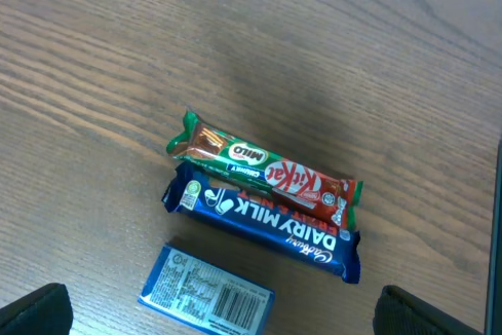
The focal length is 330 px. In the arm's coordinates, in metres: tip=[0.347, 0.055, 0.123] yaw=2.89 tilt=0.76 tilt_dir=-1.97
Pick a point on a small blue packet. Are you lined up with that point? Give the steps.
Small blue packet: pixel (198, 293)
Going straight down, the gripper lands at: (193, 293)
Gap right in the picture ~ 0.003 m
Gap up in the picture ~ 0.000 m
Picture right, in the arm's axes = (cos(yaw), sin(yaw)) = (cos(2.89), sin(2.89)) = (-0.969, 0.249)
Picture up, in the arm's axes = (-sin(yaw), cos(yaw)) = (-0.249, -0.969)
Move = gap right * picture right + gap up * picture up = 0.003 * (-0.969, 0.249) + 0.000 * (-0.249, -0.969) = (-0.003, 0.001) m
Goal = tip + move = (0.347, 0.055) + (-0.003, 0.001) = (0.344, 0.056) m
Length of the move = sqrt((-0.003)**2 + 0.001**2) = 0.003 m
Lined up (within 0.02 m)? 0.003 < 0.02, so yes
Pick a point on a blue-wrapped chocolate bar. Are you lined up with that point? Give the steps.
Blue-wrapped chocolate bar: pixel (223, 206)
Going straight down, the gripper lands at: (193, 293)
Gap right in the picture ~ 0.019 m
Gap up in the picture ~ 0.055 m
Picture right, in the arm's axes = (cos(yaw), sin(yaw)) = (cos(2.89), sin(2.89)) = (-0.969, 0.249)
Picture up, in the arm's axes = (-sin(yaw), cos(yaw)) = (-0.249, -0.969)
Move = gap right * picture right + gap up * picture up = 0.019 * (-0.969, 0.249) + 0.055 * (-0.249, -0.969) = (-0.032, -0.049) m
Goal = tip + move = (0.347, 0.055) + (-0.032, -0.049) = (0.315, 0.006) m
Length of the move = sqrt((-0.032)**2 + (-0.049)**2) = 0.059 m
Lined up (within 0.02 m)? 0.059 >= 0.02, so no
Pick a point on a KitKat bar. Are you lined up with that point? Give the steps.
KitKat bar: pixel (232, 158)
Going straight down, the gripper lands at: (193, 293)
Gap right in the picture ~ 0.024 m
Gap up in the picture ~ 0.088 m
Picture right, in the arm's axes = (cos(yaw), sin(yaw)) = (cos(2.89), sin(2.89)) = (-0.969, 0.249)
Picture up, in the arm's axes = (-sin(yaw), cos(yaw)) = (-0.249, -0.969)
Move = gap right * picture right + gap up * picture up = 0.024 * (-0.969, 0.249) + 0.088 * (-0.249, -0.969) = (-0.045, -0.079) m
Goal = tip + move = (0.347, 0.055) + (-0.045, -0.079) = (0.302, -0.024) m
Length of the move = sqrt((-0.045)**2 + (-0.079)**2) = 0.091 m
Lined up (within 0.02 m)? 0.091 >= 0.02, so no
